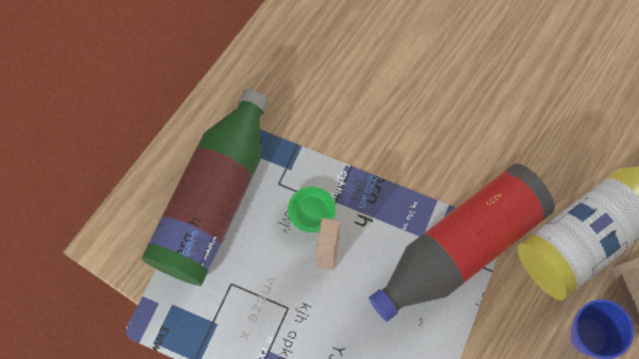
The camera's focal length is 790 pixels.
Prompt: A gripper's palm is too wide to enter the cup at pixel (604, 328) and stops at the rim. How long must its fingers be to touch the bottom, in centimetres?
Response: 5

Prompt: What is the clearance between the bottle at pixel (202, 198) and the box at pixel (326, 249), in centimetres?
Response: 9

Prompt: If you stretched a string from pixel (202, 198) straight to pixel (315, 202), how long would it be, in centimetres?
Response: 13

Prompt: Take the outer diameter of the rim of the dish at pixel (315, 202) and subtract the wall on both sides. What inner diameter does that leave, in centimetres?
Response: 4

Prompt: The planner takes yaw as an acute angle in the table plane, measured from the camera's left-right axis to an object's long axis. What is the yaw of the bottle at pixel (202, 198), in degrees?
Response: 67

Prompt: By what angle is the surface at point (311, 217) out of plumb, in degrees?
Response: 89

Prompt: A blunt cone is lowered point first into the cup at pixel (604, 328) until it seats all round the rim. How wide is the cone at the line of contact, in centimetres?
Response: 5

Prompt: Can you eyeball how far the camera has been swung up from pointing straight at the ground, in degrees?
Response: 20

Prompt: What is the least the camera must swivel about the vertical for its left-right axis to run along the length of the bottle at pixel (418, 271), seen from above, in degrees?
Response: 37

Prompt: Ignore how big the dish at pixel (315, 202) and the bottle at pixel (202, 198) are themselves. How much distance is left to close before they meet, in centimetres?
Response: 4

